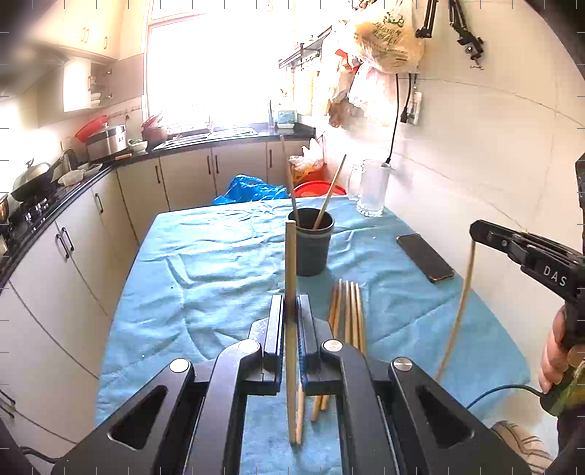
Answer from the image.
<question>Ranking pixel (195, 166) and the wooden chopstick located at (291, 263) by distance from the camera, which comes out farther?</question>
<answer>pixel (195, 166)</answer>
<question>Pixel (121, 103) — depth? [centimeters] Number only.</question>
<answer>124.4</answer>
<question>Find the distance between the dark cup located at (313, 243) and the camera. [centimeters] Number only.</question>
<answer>36.4</answer>
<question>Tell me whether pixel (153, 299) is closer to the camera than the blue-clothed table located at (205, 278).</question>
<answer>yes</answer>
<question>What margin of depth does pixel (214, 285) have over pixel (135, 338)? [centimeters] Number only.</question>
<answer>11.5</answer>
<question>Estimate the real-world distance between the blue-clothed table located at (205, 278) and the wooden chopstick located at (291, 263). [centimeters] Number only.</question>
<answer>31.8</answer>
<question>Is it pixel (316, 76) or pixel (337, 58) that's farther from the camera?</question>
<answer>pixel (316, 76)</answer>
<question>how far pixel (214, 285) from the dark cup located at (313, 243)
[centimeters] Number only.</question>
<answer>18.8</answer>
